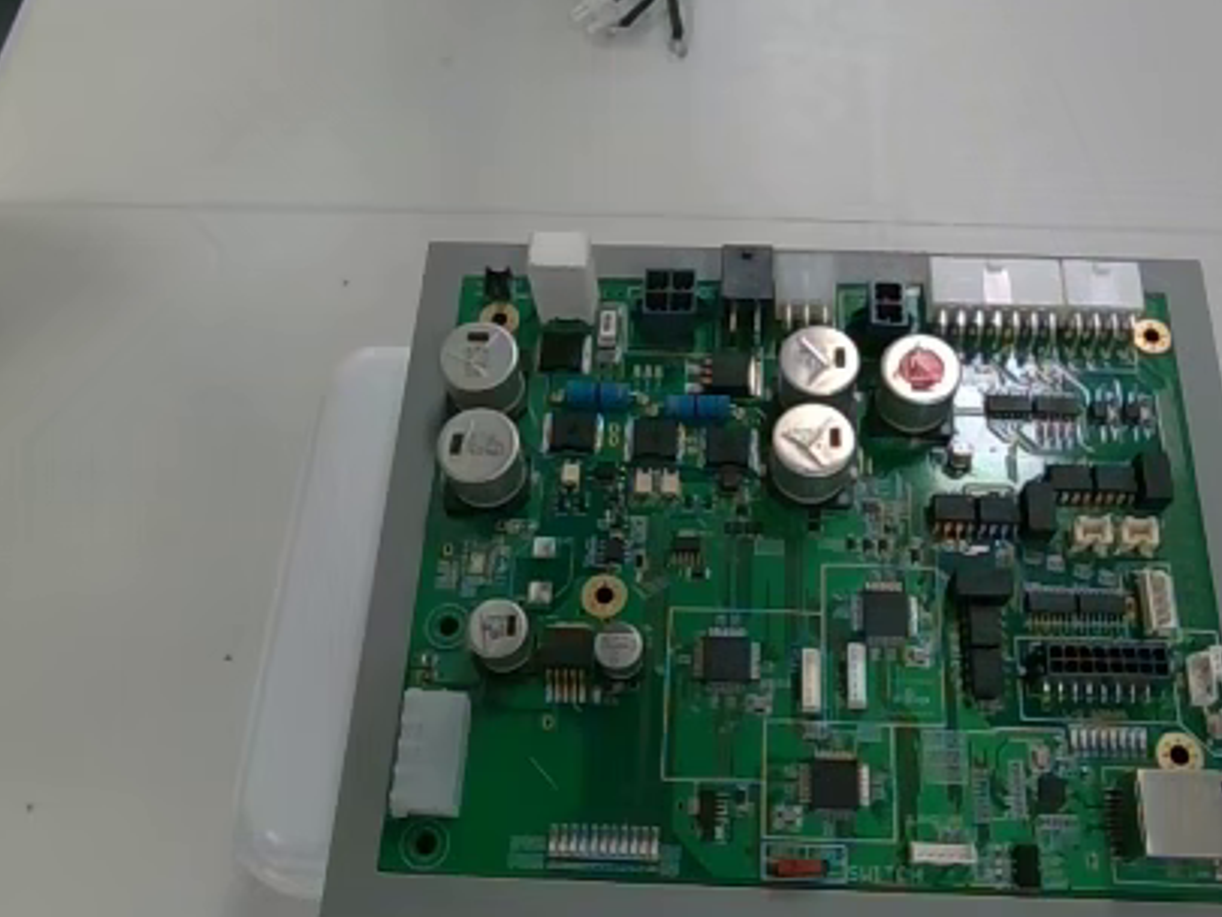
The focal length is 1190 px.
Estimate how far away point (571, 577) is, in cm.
25.9
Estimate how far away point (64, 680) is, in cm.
39.1
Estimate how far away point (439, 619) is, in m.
0.255
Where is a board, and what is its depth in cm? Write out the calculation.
Position in the image: (1021, 634)
Edges: (419, 568), (1215, 599)
Apparent size = √((1215 - 419)² + (599 - 568)²) = 797 px
Actual size ≈ 17.1 cm
Depth = focal length · actual size / apparent size = 1190 · 17.1 / 797 = 25.5 cm
